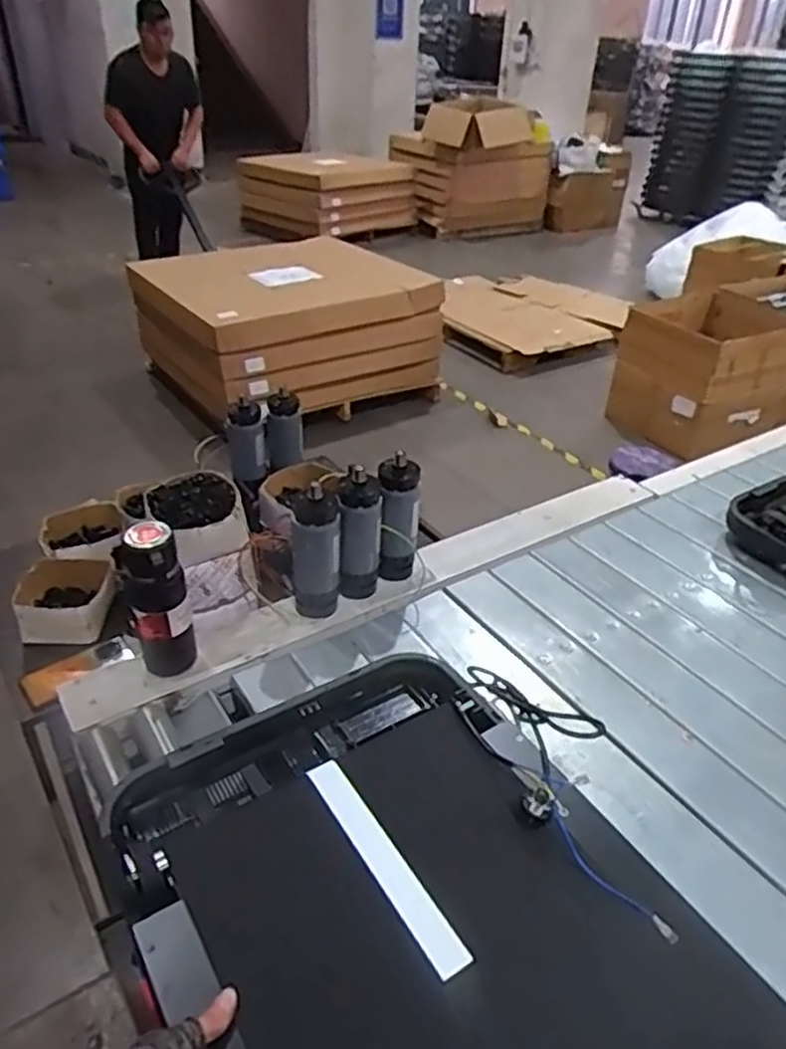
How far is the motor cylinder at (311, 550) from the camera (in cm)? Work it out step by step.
Edges: (315, 482), (315, 619)
Real size ≈ 21.9 cm
Apparent size = 619 − 482 = 137 px
Focal length ≈ 730 px
Depth = focal length × real size / apparent size = 730 × 21.9 / 137 = 116.7 cm
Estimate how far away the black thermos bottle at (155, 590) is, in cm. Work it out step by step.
Edges: (139, 522), (176, 676)
Real size ≈ 22.0 cm
Apparent size = √((176 − 139)² + (676 − 522)²) = 158 px
Depth = focal length × real size / apparent size = 730 × 22.0 / 158 = 101.6 cm
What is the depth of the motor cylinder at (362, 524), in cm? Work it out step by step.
Edges: (359, 466), (359, 599)
Real size ≈ 21.7 cm
Apparent size = 599 − 466 = 133 px
Depth = focal length × real size / apparent size = 730 × 21.7 / 133 = 119.1 cm
